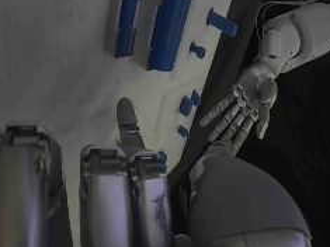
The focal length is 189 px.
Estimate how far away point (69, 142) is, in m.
0.153
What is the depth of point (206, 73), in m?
0.392
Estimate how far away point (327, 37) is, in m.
0.382
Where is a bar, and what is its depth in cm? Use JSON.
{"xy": [128, 10], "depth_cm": 13.2}
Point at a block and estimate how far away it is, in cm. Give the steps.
Location: (170, 24)
Endpoints: (154, 23), (183, 30)
Size in pixels = √((183 - 154)² + (30 - 23)²) = 30 px
Actual size ≈ 2.7 cm
Distance from the camera = focal length · actual size / size in pixels = 189 · 2.7 / 30 = 17.0 cm
